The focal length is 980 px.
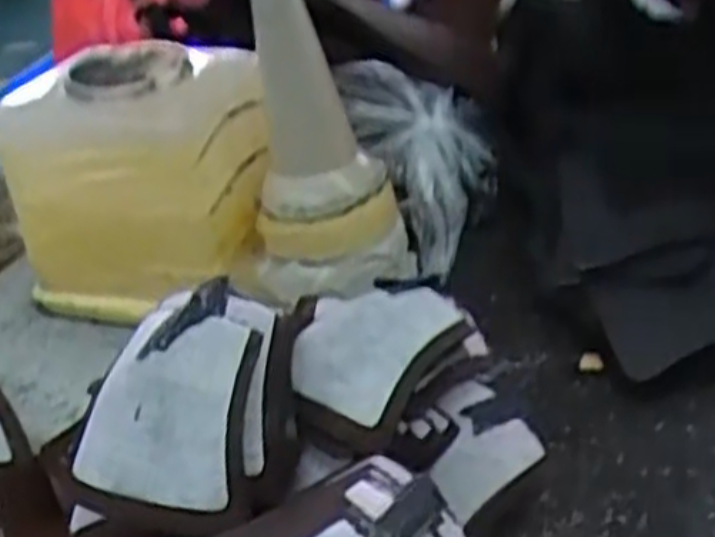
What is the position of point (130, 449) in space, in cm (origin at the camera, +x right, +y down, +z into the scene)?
(-7.9, 6.3, 34.4)

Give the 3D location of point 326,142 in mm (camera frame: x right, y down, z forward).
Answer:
(-16, -63, 494)

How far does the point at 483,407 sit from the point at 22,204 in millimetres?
282

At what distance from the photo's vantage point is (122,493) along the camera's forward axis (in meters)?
0.344

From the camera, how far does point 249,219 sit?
0.524 m

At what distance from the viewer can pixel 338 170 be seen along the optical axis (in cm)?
49.6

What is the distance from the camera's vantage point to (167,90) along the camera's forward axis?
505mm

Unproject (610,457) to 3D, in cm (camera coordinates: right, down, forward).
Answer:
(11.3, 8.5, 43.0)

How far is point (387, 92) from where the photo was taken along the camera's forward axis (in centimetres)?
60.4

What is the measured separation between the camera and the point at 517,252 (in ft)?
1.797

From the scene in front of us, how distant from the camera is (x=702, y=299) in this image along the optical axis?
1.598 ft

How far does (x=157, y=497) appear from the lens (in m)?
0.338

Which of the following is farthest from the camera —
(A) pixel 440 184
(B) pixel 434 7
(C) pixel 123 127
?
(B) pixel 434 7

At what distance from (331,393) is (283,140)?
170mm

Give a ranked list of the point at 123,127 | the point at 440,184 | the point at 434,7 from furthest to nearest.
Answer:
the point at 434,7
the point at 440,184
the point at 123,127

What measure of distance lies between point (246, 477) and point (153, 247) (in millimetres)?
203

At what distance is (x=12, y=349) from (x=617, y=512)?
0.328m

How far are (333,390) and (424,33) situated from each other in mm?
412

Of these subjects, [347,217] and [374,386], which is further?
[347,217]

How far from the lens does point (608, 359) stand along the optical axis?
0.467 metres

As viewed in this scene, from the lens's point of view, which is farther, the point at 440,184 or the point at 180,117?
the point at 440,184

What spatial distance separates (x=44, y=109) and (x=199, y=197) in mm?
92

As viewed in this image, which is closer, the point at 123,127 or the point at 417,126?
the point at 123,127
